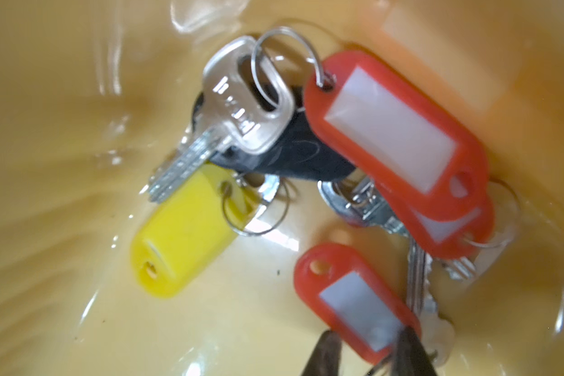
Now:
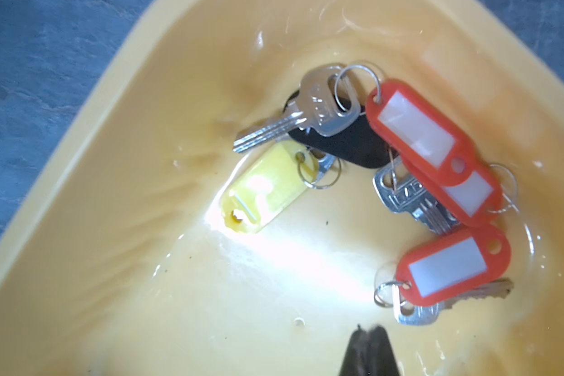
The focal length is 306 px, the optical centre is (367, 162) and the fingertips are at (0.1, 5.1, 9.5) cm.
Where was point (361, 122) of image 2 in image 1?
[301, 123]
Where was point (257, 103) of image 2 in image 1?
[147, 116]
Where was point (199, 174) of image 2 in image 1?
[84, 222]
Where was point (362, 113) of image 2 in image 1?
[300, 110]
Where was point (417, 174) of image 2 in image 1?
[391, 202]
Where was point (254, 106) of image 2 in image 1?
[144, 120]
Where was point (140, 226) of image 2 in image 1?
[12, 301]
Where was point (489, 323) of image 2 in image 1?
out of view
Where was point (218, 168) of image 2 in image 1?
[114, 209]
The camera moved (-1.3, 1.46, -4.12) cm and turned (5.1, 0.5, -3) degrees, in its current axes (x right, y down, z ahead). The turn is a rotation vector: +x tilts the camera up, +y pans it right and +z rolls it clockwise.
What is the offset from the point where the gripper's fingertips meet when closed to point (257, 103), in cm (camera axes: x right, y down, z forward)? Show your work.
In image 1: (147, 116)
Lens distortion: small
Without the rotation = (147, 116) rotated by (-5.1, -0.5, 3) degrees = (147, 132)
Parallax in x = 147 - 257 = -110 px
Pixels from centre = 147 - 367 = -220 px
Depth = (focal length × move right - pixels from centre × move ahead) / parallax = (306 × (-1.3) - (-220) × (-4.12)) / (-110) = (-397.8 - 906.4) / (-110) = -1304.2 / (-110) = 11.9 cm
Right of the camera ≈ -4.3 cm
Down from the camera ≈ -2.1 cm
From the fingertips = (right, down, depth) - fingertips = (-4.3, -2.1, 11.9) - (0.1, 5.1, 9.5) = (-4.4, -7.2, 2.4) cm
Between the fingers? no
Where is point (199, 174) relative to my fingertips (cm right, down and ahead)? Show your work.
In image 1: (84, 222)
Lens distortion: small
Without the rotation = (84, 222) rotated by (-5.1, -0.5, 3) degrees = (70, 236)
Parallax in x = 70 - 199 = -129 px
Pixels from centre = 70 - 367 = -297 px
Depth = (focal length × move right - pixels from centre × move ahead) / parallax = (306 × (-1.3) - (-297) × (-4.12)) / (-129) = (-397.8 - 1223.64) / (-129) = -1621.44 / (-129) = 12.6 cm
Right of the camera = (x - centre x) × depth / focal length = (199 - 367) × 12.6 / 306 = -6.9 cm
Down from the camera = (y - centre y) × depth / focal length = (174 - 162) × 12.6 / 306 = 0.5 cm
From the fingertips = (right, down, depth) - fingertips = (-6.9, 0.5, 12.6) - (0.1, 5.1, 9.5) = (-7.0, -4.6, 3.1) cm
Between the fingers? no
